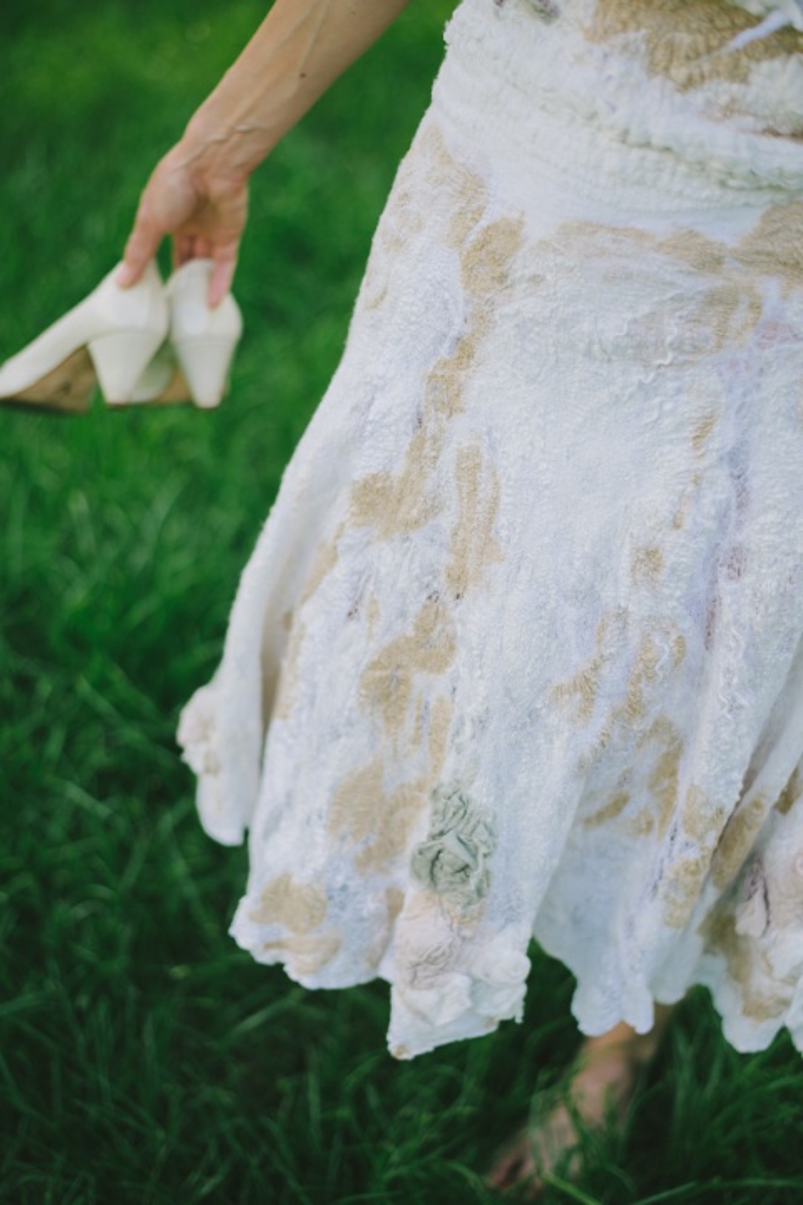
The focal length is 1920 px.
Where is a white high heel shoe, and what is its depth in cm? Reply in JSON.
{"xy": [193, 343], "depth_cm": 152.8}
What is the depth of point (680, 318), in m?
1.214
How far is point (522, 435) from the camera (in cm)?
126.3
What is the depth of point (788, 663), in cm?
128.9
